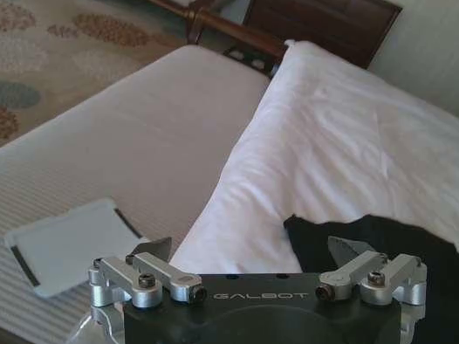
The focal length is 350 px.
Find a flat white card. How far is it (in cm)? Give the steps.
Position in the image: (70, 244)
Endpoints: (21, 268), (127, 221)
Span in the image = sqrt((127 - 21)**2 + (268 - 221)**2) = 116 px
Real span ~ 18.5 cm
Distance from the camera = focal length * real span / span in the image = 350 * 18.5 / 116 = 55.8 cm
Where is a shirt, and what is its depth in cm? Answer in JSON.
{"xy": [440, 291], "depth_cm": 54.1}
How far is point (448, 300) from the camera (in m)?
0.514
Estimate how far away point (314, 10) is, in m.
2.836
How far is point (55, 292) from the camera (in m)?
0.506
